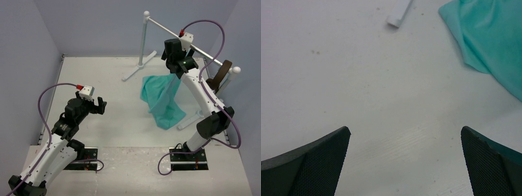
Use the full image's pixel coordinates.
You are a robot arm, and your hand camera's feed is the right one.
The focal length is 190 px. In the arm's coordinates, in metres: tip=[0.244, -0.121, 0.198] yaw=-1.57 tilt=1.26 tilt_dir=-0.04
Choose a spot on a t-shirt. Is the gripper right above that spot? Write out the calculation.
T-shirt: at (510, 45)
Spot straight below the gripper: (394, 168)
Gap right in the image ≈ 0.270 m
Gap up in the image ≈ 0.286 m
Image right, in the arm's axes = (cos(yaw), sin(yaw)) = (cos(-1.57), sin(-1.57)) = (0.001, -1.000)
Image up, in the arm's axes = (-sin(yaw), cos(yaw)) = (1.000, 0.001)
Move = gap right * image right + gap up * image up = 0.270 * (0.001, -1.000) + 0.286 * (1.000, 0.001) = (0.286, -0.270) m
New position = tip + move = (0.244, -0.121) + (0.286, -0.270) = (0.530, -0.391) m
Distance to move = sqrt(0.286^2 + (-0.270)^2) = 0.393 m
Lined up (within 0.02 m)? 0.393 >= 0.02, so no
